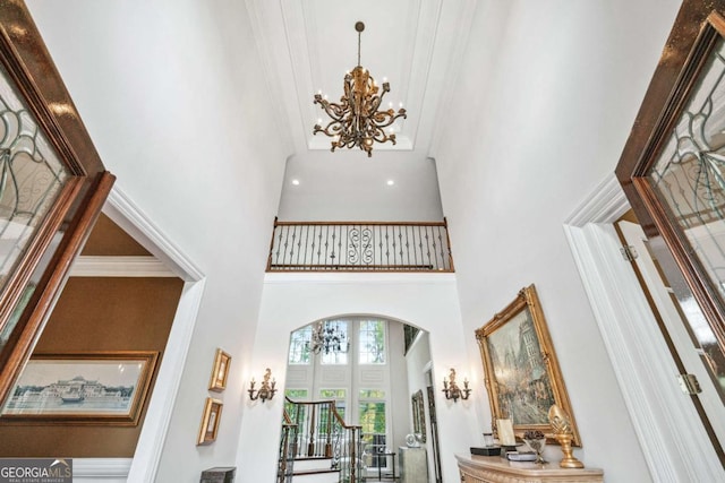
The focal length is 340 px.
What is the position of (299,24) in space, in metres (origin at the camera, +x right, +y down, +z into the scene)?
(-0.84, -2.92, 4.50)

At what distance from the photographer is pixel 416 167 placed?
22.4ft

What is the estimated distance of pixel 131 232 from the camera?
2.18 metres

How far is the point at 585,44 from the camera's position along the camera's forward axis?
2.19 m

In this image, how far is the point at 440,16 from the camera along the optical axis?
14.5ft

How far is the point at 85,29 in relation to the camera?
1679 millimetres

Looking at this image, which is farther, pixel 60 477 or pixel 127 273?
pixel 127 273

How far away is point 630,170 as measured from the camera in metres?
1.37

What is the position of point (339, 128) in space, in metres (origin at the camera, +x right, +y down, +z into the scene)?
(-0.24, -1.19, 3.53)

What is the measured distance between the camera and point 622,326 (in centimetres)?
191

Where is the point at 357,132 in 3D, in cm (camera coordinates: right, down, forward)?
(-5, -112, 346)

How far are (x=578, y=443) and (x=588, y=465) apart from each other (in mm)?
118

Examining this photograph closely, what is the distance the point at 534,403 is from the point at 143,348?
11.4ft

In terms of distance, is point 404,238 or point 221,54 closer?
point 221,54

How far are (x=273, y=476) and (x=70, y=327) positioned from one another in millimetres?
2707

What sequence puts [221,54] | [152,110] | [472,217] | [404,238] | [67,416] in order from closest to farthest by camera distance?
[152,110] < [67,416] < [221,54] < [472,217] < [404,238]

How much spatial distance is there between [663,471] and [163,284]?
12.8 feet

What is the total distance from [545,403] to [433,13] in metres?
4.65

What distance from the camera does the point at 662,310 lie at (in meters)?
1.87

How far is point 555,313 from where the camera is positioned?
248 cm

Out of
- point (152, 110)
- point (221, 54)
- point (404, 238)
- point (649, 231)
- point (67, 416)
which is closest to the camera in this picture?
point (649, 231)

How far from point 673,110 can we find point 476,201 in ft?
10.3

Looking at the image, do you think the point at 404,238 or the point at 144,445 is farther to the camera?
the point at 404,238
